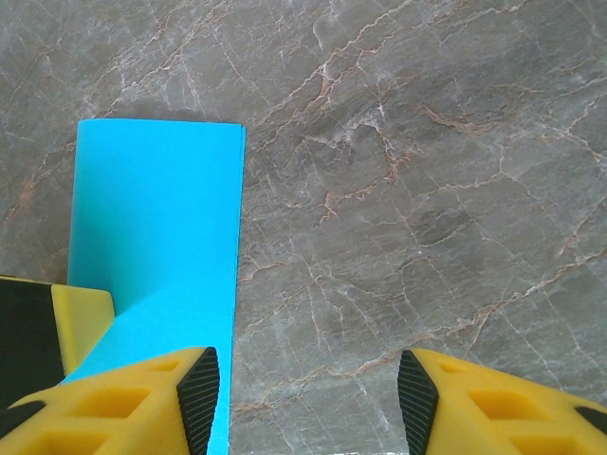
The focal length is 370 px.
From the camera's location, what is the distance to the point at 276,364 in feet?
0.546

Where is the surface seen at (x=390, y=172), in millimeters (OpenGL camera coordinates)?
(34, 22, -153)

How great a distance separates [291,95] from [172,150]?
6.6cm

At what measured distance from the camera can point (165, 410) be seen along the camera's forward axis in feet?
0.211

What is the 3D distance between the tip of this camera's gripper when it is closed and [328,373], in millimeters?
71

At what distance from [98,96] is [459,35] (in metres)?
0.189

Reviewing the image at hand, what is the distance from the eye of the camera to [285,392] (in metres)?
0.165

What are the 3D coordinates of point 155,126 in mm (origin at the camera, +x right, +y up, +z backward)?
(-77, 50, -187)

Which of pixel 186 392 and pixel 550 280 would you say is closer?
pixel 186 392

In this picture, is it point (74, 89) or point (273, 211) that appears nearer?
point (273, 211)

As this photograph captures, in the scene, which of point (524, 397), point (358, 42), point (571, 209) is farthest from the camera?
point (358, 42)

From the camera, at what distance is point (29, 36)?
0.228 metres

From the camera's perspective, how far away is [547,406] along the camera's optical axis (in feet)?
0.209

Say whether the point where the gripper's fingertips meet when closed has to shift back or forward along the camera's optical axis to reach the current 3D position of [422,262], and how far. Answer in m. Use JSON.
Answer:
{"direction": "forward", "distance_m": 0.054}

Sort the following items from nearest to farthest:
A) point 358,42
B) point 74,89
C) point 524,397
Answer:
1. point 524,397
2. point 358,42
3. point 74,89

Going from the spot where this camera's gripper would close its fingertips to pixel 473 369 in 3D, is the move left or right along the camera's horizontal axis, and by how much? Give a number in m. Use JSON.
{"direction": "right", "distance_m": 0.034}

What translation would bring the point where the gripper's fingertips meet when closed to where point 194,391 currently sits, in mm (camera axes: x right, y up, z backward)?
(-25, -1, 14)

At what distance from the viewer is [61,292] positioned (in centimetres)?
14.2

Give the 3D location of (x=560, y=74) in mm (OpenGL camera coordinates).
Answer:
(92, 55, -133)

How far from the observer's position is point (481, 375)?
7.4 cm

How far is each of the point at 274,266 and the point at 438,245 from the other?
0.233 ft

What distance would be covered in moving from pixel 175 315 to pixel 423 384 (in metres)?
0.137

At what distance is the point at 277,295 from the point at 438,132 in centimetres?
9.7

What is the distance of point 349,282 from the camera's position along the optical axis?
15.7 cm

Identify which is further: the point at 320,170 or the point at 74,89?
the point at 74,89

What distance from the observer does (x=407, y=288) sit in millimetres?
149
